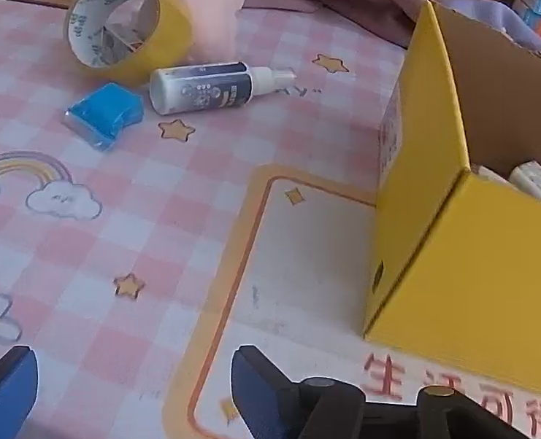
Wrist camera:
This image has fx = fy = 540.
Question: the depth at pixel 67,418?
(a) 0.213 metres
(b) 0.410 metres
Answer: (a)

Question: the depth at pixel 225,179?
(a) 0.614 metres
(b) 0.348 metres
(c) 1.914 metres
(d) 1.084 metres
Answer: (b)

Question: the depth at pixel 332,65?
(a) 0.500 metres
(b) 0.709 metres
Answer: (a)

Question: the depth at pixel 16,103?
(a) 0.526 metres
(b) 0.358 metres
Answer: (b)

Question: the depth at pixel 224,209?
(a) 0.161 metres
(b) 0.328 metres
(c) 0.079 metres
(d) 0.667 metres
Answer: (b)

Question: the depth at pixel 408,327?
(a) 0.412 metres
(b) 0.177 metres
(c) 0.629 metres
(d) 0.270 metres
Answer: (d)

